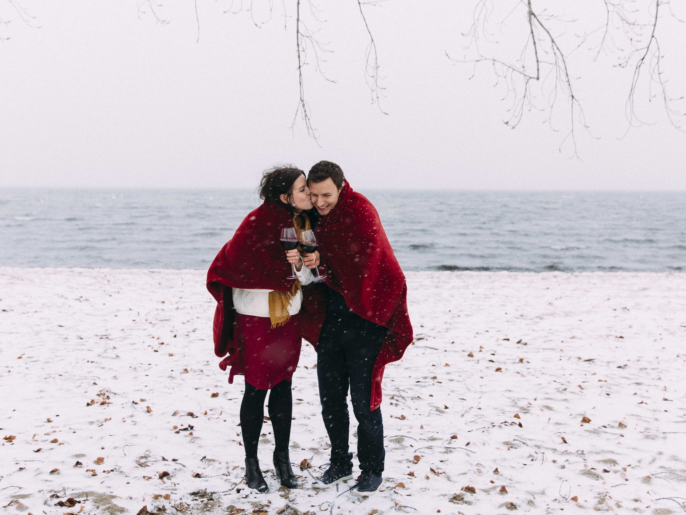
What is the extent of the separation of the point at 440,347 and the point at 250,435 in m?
4.13

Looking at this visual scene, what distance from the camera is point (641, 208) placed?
2921 inches

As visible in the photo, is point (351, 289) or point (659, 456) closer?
point (351, 289)

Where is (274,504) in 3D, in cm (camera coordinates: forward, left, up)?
(312, 43, -156)

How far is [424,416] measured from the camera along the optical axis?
15.2 ft

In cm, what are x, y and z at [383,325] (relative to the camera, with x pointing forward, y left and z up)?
(306, -25, -42)

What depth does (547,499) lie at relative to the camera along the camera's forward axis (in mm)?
3242

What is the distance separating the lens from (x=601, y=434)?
4.22 meters

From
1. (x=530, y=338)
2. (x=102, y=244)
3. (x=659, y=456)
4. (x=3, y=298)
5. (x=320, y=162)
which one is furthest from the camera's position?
(x=102, y=244)

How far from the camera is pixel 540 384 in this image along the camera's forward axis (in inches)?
215

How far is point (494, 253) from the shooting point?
2633cm

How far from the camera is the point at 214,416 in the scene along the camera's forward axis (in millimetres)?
4568

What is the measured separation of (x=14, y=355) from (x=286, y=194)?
209 inches

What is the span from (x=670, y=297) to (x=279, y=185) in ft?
34.1

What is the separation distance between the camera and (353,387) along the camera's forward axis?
10.3 feet

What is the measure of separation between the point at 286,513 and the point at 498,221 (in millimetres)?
43631

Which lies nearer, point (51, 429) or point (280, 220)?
point (280, 220)

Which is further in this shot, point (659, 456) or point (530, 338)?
point (530, 338)

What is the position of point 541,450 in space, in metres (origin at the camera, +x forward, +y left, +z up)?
(3.93, -1.58, -1.53)

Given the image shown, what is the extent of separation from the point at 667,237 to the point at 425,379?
1379 inches

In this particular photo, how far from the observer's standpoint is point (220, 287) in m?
3.07

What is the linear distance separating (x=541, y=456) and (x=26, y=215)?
5619 cm

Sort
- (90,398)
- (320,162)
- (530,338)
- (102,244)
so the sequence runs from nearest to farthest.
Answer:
(320,162) < (90,398) < (530,338) < (102,244)
